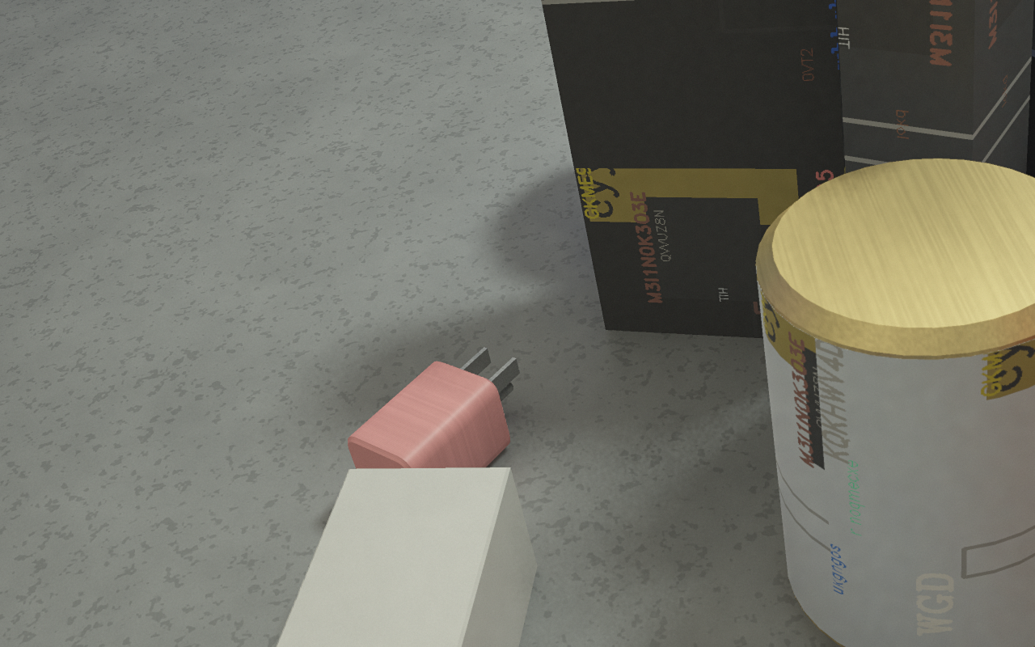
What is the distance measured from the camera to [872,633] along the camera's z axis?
1.037 ft

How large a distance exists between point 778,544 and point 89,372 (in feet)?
0.934

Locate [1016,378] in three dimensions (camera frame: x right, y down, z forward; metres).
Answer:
(0.102, 0.011, 0.261)

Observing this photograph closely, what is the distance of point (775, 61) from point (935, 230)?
107mm

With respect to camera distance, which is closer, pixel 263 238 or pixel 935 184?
pixel 935 184

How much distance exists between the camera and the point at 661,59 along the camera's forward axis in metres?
0.385

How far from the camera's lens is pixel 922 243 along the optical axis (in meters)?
0.280

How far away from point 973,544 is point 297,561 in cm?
20.5

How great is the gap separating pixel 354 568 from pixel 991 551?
6.15 inches

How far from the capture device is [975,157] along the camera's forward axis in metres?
0.333

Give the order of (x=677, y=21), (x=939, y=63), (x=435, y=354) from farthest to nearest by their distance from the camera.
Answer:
(x=435, y=354) → (x=677, y=21) → (x=939, y=63)

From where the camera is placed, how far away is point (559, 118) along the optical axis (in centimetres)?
59.8

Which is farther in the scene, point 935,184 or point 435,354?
point 435,354

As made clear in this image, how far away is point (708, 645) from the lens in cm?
34.1

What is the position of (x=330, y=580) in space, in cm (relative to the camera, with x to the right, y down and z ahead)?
(-4.8, 6.6, 33.0)

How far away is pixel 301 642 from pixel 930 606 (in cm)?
15.2

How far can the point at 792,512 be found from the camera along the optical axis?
0.319 metres

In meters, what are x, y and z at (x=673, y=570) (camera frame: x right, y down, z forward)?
(0.044, 0.071, 0.365)

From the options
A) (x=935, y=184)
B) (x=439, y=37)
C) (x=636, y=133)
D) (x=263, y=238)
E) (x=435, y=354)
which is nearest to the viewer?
(x=935, y=184)

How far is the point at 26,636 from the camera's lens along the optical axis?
394mm

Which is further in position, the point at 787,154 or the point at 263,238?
the point at 263,238

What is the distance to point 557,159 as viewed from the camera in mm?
567

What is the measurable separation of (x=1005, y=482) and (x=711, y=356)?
16.6 centimetres
